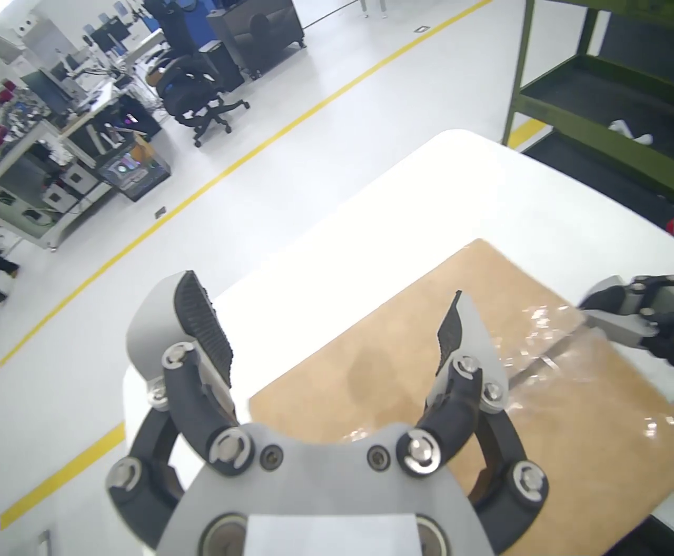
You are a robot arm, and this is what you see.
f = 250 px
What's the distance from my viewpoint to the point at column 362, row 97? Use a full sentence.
From the viewpoint of this photo, the point at column 362, row 97 is 1.95 m away.

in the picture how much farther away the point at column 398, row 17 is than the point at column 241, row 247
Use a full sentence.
The depth gap between the point at column 241, row 247 and the farther point at column 398, row 17 is 0.90 m.

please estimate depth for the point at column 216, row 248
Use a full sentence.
In this image, the depth of the point at column 216, row 248 is roughly 1.66 m.

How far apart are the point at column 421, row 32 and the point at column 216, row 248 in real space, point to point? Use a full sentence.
The estimated distance from the point at column 216, row 248 to the point at column 421, row 32 is 2.70 m.

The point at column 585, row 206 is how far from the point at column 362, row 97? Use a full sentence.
Between the point at column 362, row 97 and the point at column 585, row 206, the distance is 2.05 m.

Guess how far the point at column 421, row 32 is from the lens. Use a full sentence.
Relative to the camera, the point at column 421, row 32 sits at a depth of 2.19 m.

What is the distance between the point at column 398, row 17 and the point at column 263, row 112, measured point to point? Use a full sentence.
The actual distance between the point at column 398, row 17 and the point at column 263, row 112 is close to 1.82 m.

